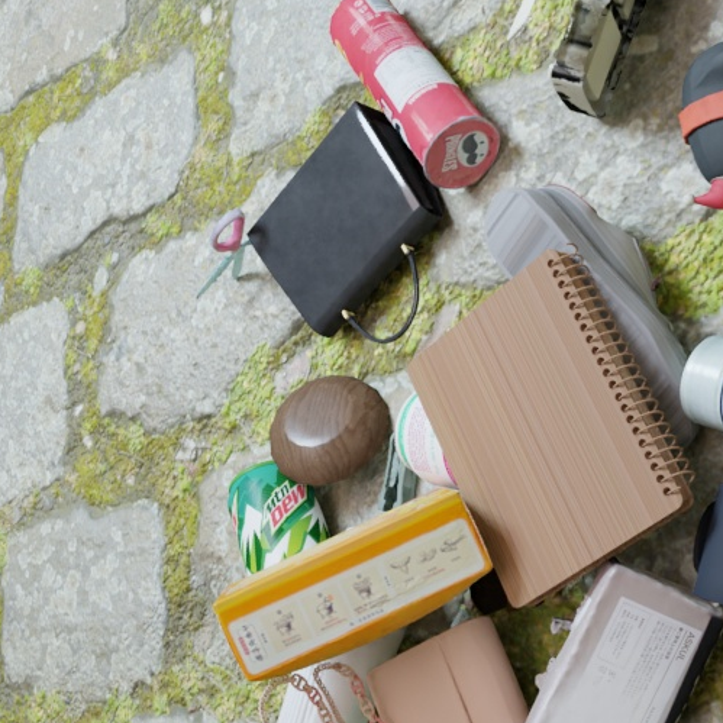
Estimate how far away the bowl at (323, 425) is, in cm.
121.4
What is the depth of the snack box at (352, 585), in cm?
100.8
